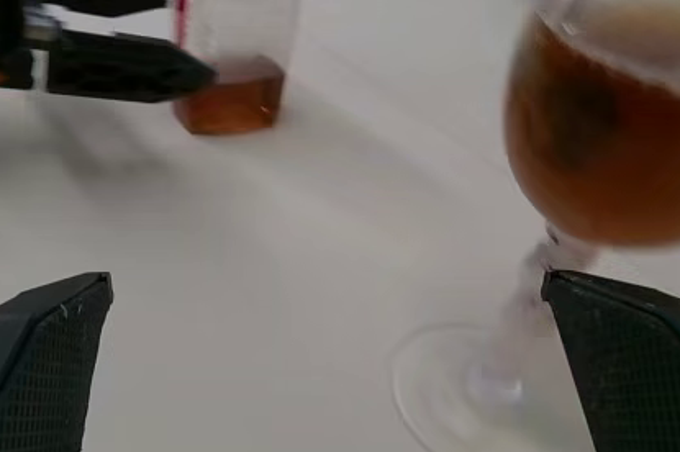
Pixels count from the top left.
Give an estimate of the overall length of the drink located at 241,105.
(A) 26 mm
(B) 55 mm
(B) 55 mm
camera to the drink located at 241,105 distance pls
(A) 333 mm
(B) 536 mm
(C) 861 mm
(A) 333 mm
